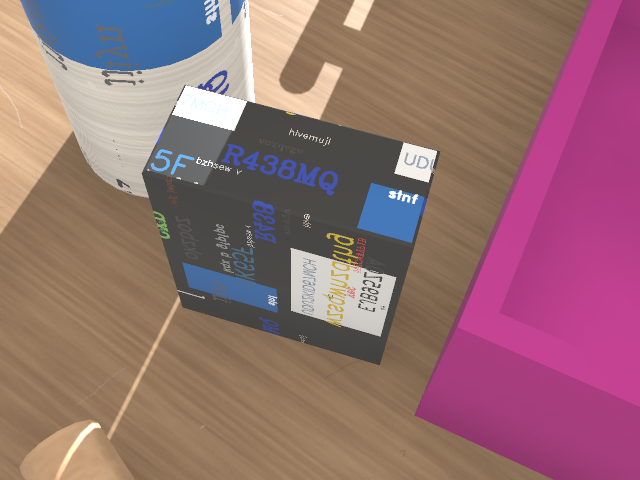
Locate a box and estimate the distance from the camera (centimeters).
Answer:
(287, 219), 19.4 centimeters

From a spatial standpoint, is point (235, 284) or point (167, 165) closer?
point (167, 165)

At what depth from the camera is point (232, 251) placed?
0.218 meters

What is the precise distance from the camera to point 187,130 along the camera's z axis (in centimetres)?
20.0

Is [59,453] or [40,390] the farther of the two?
[40,390]

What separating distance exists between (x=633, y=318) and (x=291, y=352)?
4.56 inches

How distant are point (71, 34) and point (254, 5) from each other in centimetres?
13.5

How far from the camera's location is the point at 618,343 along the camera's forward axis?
26.4cm

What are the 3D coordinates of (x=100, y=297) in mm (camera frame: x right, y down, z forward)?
(-74, 19, 270)

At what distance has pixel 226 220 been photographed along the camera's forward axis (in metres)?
0.203

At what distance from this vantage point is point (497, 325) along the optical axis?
0.188 meters

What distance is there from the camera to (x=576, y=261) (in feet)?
0.914

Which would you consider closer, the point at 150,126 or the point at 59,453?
the point at 59,453

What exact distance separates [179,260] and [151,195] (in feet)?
0.116

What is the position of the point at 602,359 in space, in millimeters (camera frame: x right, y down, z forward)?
(66, 28, 185)

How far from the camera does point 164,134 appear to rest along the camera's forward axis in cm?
20.0

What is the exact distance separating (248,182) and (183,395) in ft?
0.302

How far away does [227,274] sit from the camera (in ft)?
0.764
